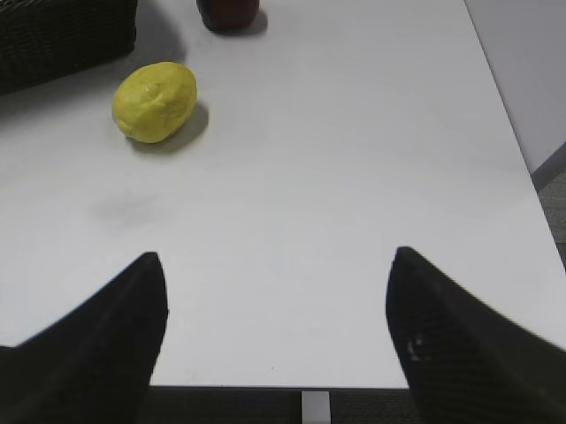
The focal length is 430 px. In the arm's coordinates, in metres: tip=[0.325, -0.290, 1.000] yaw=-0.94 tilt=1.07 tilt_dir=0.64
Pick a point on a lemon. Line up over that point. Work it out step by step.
Lemon: at (155, 101)
Spot straight below the gripper: below the image
Gap right in the image ≈ -0.112 m
Gap up in the image ≈ 0.261 m
Image right, in the arm's axes = (cos(yaw), sin(yaw)) = (cos(-0.94), sin(-0.94)) = (0.590, -0.808)
Image up, in the arm's axes = (-sin(yaw), cos(yaw)) = (0.808, 0.590)
Move = gap right × image right + gap up × image up = -0.112 × (0.590, -0.808) + 0.261 × (0.808, 0.590) = (0.145, 0.244) m
Goal = tip + move = (0.325, -0.290) + (0.145, 0.244) = (0.470, -0.046) m
Distance to move = √(0.145² + 0.244²) = 0.284 m
Lined up already (within 0.02 m)? 0.284 ≥ 0.02, so no
